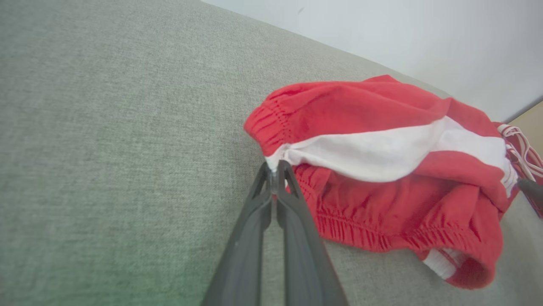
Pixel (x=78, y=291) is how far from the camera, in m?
It's about 0.073 meters away.
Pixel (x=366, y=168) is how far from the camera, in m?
It's about 0.116 meters away.
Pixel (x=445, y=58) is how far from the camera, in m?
It's about 0.620 meters away.
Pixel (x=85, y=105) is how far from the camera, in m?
It's about 0.108 meters away.
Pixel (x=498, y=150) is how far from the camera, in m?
It's about 0.171 meters away.
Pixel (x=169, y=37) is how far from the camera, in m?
It's about 0.169 meters away.
